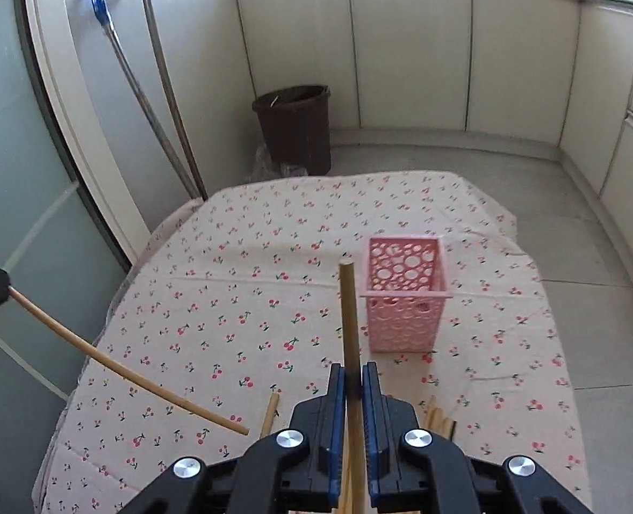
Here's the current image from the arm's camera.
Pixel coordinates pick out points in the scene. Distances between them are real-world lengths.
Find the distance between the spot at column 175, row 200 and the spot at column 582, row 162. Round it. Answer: 127 centimetres.
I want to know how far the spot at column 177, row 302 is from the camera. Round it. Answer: 44 centimetres.
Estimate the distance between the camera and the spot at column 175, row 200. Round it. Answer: 79 centimetres.
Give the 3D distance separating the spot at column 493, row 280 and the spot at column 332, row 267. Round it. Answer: 21 centimetres.
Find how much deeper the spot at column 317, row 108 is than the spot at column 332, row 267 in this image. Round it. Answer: 52 centimetres.
